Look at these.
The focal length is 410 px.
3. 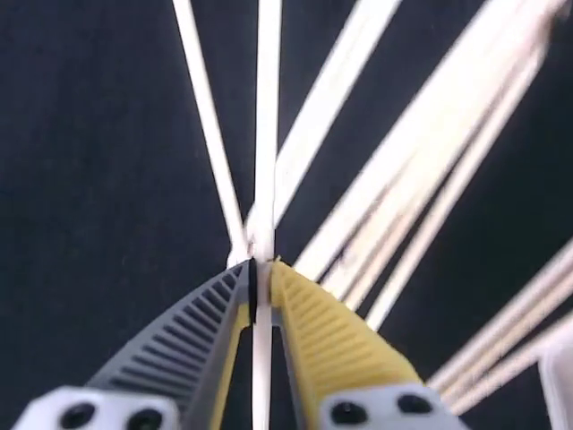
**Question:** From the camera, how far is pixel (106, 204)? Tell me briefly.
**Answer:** Somewhere near 17.7 centimeters.

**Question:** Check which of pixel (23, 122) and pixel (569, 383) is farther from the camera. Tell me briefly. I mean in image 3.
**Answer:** Farther: pixel (569, 383)

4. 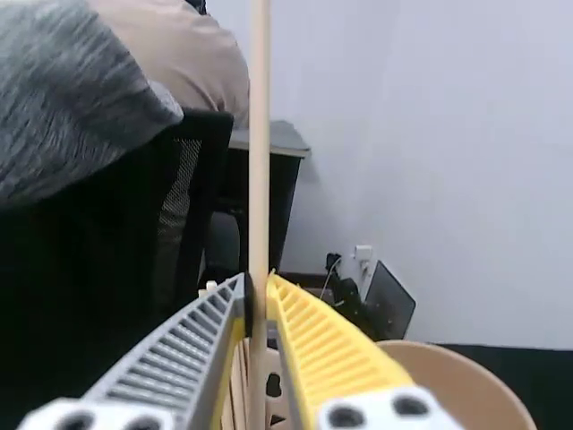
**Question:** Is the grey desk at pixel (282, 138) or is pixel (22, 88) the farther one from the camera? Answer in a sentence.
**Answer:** The grey desk at pixel (282, 138) is more distant.

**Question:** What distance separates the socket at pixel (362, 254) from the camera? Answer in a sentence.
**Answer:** I'd estimate 148.4 centimeters.

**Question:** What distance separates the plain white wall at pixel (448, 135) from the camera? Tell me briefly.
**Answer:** Somewhere near 108.6 centimeters.

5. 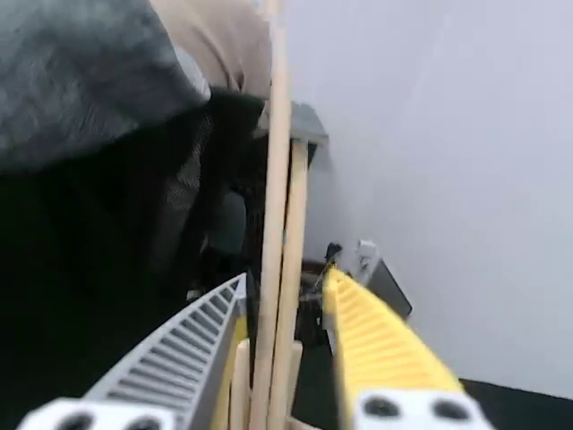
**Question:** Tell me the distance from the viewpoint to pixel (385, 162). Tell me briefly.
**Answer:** About 143.9 centimeters.

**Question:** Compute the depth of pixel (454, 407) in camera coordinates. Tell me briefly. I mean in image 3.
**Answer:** Around 21.9 centimeters.

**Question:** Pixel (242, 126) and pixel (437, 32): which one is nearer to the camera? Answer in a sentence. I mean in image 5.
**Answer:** That would be pixel (242, 126).

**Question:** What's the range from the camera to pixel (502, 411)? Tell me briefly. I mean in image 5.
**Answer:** 45.2 centimeters or so.

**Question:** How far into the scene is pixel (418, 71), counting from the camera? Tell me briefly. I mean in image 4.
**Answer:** Depth: 122.7 centimeters.

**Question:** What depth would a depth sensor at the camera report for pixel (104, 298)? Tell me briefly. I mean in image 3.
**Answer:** About 19.3 centimeters.

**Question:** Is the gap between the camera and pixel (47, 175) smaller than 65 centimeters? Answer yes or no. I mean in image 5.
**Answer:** Yes

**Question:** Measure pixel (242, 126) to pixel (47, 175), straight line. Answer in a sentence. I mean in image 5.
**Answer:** It comes to 21.1 centimeters.

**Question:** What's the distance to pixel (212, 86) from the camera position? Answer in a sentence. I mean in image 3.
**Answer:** Pixel (212, 86) sits about 15.9 centimeters away.

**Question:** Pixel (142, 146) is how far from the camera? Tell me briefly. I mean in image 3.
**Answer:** Close to 16.7 centimeters.

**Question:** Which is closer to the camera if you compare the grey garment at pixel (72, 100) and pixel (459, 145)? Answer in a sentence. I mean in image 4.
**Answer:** It's the grey garment at pixel (72, 100).

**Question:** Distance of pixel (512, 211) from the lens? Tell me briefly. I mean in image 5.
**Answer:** About 89.0 centimeters from the camera.

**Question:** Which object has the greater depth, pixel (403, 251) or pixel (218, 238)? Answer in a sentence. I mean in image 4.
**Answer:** The more distant is pixel (403, 251).

